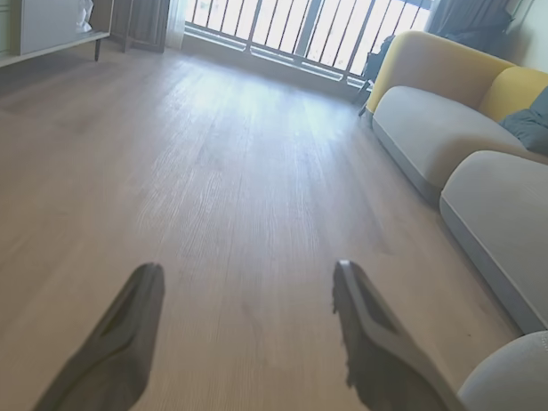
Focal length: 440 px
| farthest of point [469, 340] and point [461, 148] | point [461, 148] |
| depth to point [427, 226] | 1.7 m |
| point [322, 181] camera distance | 1.8 m |
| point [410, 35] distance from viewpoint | 2.7 m |
